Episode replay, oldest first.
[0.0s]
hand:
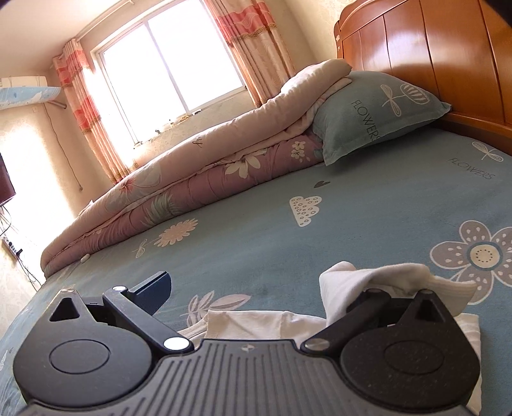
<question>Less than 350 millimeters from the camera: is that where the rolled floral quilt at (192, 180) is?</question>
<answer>No.</answer>
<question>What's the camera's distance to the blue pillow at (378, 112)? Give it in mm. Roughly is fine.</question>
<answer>518 millimeters.</answer>
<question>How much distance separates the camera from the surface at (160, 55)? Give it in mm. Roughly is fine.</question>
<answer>1969 millimeters.</answer>
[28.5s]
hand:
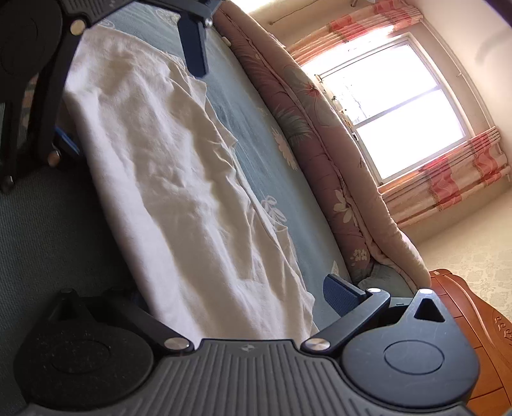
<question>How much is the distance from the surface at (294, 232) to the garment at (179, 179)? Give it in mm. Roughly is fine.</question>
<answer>273 millimeters.</answer>
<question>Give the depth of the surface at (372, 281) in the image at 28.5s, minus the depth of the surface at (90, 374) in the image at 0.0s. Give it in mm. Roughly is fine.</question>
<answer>638 millimeters.</answer>
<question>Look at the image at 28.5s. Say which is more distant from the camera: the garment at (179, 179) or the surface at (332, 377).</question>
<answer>The garment at (179, 179).</answer>
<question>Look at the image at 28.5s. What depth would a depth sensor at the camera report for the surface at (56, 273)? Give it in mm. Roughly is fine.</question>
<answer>86 millimeters.</answer>
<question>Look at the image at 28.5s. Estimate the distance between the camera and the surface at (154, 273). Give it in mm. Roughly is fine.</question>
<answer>113 millimeters.</answer>
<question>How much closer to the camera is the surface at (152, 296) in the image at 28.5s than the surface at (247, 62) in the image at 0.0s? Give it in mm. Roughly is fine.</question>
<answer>1722 millimeters.</answer>
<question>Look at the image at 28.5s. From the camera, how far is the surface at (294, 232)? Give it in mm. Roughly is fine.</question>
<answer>416 millimeters.</answer>
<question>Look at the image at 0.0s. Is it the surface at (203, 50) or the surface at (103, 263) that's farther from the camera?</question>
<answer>The surface at (203, 50).</answer>
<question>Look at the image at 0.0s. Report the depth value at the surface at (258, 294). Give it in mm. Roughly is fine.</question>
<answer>337 millimeters.</answer>
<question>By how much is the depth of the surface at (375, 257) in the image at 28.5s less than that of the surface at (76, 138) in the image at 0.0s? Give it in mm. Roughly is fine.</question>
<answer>1393 millimeters.</answer>
